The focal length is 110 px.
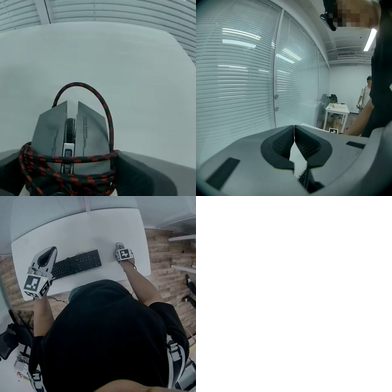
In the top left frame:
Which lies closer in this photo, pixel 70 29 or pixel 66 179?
pixel 66 179

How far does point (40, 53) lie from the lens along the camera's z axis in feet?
0.66

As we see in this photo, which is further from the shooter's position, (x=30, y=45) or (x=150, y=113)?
(x=30, y=45)

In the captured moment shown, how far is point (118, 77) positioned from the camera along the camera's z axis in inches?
7.08

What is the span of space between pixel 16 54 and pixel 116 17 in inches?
12.33

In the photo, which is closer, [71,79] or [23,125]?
[23,125]

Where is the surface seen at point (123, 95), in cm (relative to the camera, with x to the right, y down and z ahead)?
(3.8, -0.3, 16.2)

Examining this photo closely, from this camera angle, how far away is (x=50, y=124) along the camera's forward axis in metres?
0.10

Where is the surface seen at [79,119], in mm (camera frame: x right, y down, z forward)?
(-19, 22, 105)

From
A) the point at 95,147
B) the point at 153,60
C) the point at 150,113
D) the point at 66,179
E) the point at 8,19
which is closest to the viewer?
the point at 66,179

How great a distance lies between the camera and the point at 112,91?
0.539 ft

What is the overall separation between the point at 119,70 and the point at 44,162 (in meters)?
0.18

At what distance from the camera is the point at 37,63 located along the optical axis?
18.3 centimetres

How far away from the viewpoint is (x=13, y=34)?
0.26m

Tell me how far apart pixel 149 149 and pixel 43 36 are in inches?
13.08

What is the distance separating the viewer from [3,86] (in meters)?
0.15

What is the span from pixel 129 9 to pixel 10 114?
413 millimetres

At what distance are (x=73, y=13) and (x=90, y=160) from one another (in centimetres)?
37.5

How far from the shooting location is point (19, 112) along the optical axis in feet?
0.43

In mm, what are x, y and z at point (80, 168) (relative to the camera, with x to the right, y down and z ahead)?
(-12, 59, 79)

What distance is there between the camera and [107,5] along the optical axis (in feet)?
0.88

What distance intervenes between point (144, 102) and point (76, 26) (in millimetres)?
274

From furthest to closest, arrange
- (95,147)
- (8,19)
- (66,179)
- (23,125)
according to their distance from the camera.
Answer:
(8,19)
(23,125)
(95,147)
(66,179)
